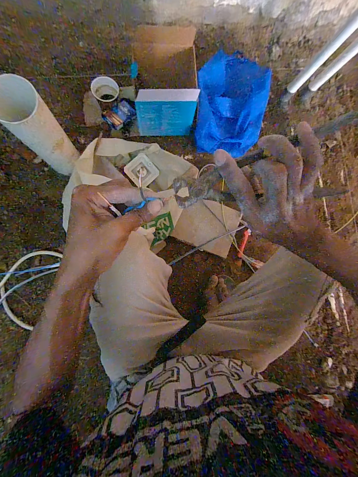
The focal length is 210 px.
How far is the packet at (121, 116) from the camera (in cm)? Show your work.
Opposite edges: (107, 124), (133, 104)
Actual size ≈ 10.0 cm
Size in pixels = √((133 − 107)² + (124 − 104)²) = 33 px
Depth = focal length × actual size / size in pixels = 210 × 10.0 / 33 = 63.6 cm
